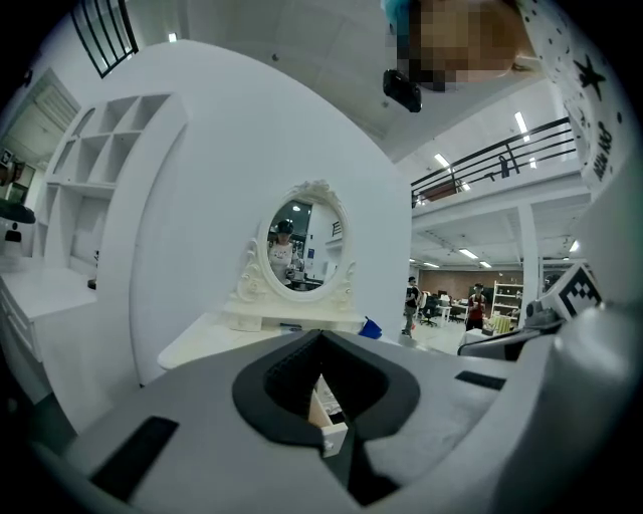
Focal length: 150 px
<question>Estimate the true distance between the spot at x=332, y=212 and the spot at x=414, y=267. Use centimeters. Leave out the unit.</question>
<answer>599.9</answer>
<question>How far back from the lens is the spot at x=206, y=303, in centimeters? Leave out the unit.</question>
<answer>65.9</answer>
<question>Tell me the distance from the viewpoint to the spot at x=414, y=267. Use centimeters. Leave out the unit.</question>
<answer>556.2</answer>
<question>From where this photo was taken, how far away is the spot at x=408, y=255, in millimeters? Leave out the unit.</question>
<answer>1199</answer>
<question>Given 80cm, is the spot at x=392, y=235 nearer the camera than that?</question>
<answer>No.</answer>
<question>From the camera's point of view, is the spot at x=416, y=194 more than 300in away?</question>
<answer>No.</answer>
